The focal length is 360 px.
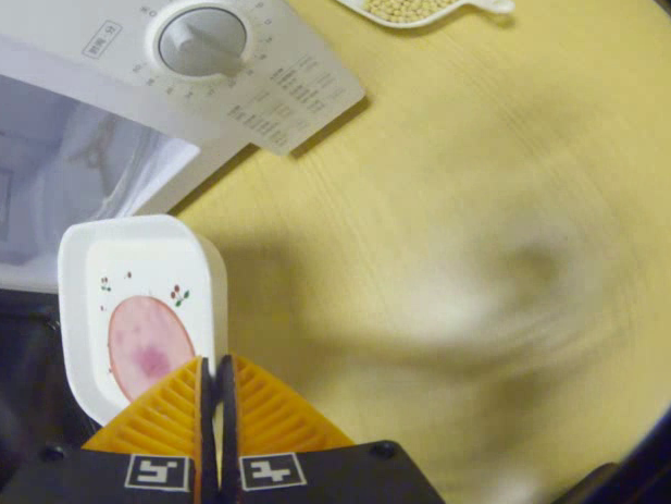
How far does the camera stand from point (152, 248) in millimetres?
179

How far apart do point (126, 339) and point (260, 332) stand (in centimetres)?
9.9

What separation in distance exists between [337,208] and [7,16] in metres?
0.221

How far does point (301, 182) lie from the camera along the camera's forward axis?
24.9 cm

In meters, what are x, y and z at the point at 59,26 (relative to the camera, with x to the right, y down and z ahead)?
(-0.090, -0.095, 0.070)

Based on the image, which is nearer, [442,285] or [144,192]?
[442,285]

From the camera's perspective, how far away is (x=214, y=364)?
0.435 ft

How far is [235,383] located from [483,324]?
14.2 cm

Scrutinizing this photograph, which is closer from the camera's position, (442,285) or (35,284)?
(442,285)

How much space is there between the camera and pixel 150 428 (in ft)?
0.270

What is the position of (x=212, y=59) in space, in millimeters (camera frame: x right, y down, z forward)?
(-46, -94, 121)

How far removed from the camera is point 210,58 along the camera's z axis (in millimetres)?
120

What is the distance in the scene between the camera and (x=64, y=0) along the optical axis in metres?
0.062

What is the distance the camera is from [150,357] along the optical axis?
175 millimetres

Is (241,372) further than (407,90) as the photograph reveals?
No

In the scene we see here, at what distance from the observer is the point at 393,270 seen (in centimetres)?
21.6

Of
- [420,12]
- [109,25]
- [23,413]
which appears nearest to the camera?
[109,25]

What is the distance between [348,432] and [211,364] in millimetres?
135

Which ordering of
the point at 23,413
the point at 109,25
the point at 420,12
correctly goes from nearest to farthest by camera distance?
the point at 109,25
the point at 420,12
the point at 23,413

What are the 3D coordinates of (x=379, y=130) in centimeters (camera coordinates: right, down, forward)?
(3.5, -9.1, 22.7)

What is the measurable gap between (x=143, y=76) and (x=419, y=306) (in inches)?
7.88

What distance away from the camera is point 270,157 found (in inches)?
10.36

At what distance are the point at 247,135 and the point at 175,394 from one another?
16.4 centimetres
